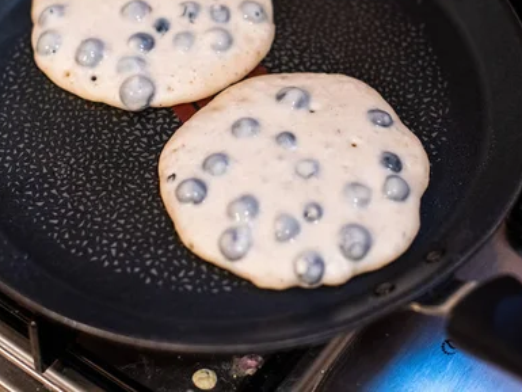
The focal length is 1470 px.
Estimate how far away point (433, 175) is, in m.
0.61
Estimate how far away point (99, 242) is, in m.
0.59
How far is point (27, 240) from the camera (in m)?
0.58
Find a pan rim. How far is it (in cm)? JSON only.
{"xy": [270, 345], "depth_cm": 53.5}
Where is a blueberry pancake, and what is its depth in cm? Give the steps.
Pixel: (294, 179)
Edges: (162, 179), (427, 179)
Size in pixels = 427 - 162 = 265 px
True size ≈ 10.8 cm
Distance from the camera = focal length · true size / size in pixels = 1470 · 10.8 / 265 = 59.9 cm
